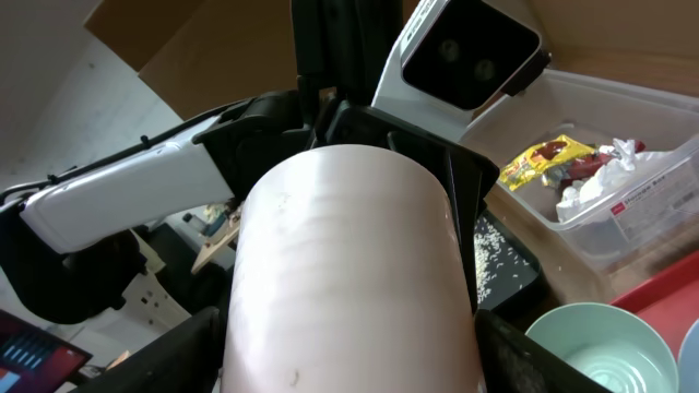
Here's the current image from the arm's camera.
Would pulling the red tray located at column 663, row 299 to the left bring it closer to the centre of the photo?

yes

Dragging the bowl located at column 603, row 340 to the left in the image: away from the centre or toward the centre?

toward the centre

